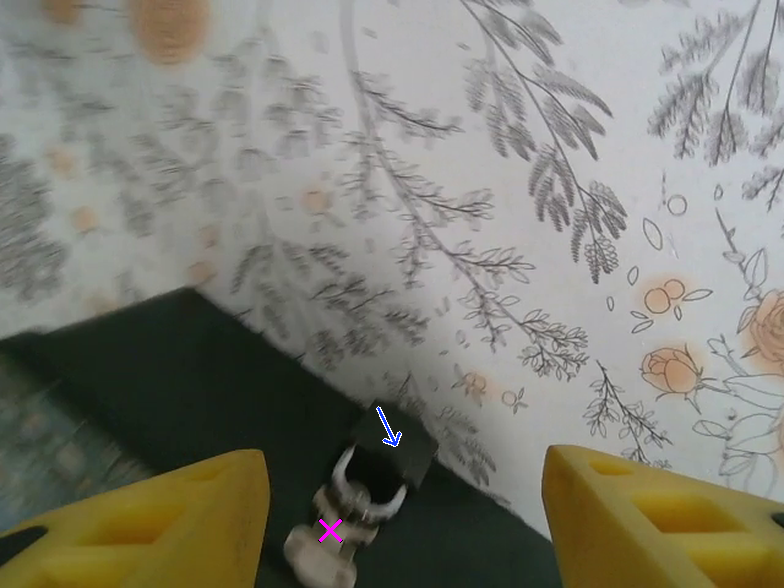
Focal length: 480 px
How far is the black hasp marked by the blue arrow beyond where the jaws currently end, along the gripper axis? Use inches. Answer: 2.5 inches
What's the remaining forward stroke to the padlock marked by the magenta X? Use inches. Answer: 1.1 inches
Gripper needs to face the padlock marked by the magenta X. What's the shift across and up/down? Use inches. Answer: 0.8 inches left and 2.1 inches down
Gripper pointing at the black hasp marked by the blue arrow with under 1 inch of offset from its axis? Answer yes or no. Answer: no
